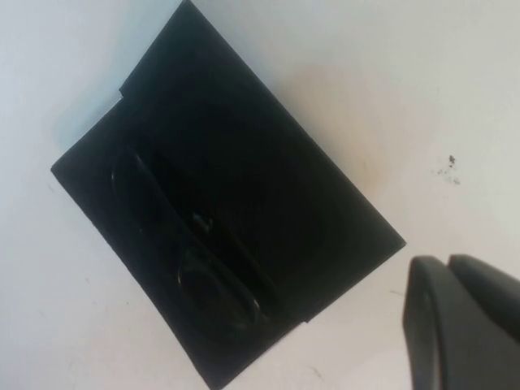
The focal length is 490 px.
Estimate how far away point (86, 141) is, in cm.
29.6
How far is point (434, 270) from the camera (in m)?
0.106
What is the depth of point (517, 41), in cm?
27.7
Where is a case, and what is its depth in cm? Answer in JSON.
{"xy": [269, 187], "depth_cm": 25.9}
